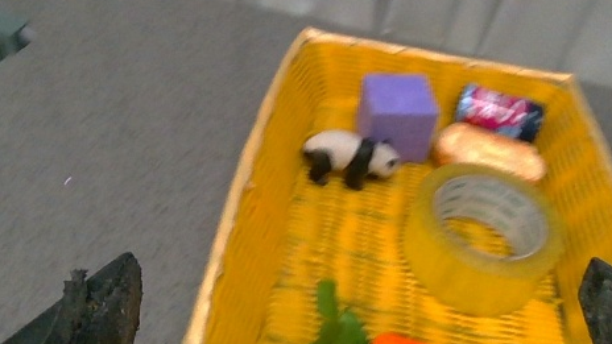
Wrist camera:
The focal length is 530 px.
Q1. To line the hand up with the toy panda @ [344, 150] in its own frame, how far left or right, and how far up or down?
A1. right 21 mm, down 137 mm

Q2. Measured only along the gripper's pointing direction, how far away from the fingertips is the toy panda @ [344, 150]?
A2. 320 mm

